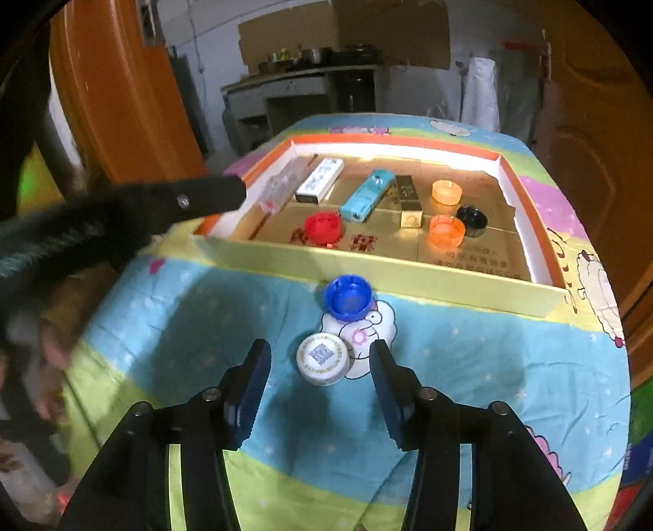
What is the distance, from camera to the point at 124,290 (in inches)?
8.44

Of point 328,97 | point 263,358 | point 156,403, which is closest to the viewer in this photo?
point 263,358

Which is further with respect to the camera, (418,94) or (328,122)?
(418,94)

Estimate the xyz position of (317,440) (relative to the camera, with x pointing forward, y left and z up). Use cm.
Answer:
(11.6, 0.2, -8.6)

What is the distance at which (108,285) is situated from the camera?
0.22m

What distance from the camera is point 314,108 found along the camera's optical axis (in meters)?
1.56

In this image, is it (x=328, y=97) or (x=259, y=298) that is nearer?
(x=259, y=298)

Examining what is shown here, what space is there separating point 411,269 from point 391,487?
124 millimetres

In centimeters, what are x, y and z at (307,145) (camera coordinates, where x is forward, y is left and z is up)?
(32.9, 2.1, 19.4)

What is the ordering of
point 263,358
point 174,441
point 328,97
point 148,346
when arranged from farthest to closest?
point 328,97 > point 148,346 > point 263,358 > point 174,441

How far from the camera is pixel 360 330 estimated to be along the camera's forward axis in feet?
0.50

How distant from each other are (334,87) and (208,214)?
178.1 centimetres

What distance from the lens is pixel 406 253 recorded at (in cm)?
18.9

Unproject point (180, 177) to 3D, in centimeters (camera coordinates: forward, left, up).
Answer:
(29.3, 19.9, 14.3)

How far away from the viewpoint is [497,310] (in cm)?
14.3

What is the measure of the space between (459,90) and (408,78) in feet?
1.36

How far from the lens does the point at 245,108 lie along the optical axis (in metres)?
1.59

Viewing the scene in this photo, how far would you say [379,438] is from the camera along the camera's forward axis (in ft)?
0.36

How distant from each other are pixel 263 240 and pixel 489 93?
1.44 meters

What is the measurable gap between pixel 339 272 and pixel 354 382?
0.07 meters

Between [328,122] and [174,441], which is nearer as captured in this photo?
[174,441]

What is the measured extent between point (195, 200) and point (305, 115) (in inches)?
78.11

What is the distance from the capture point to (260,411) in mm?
130
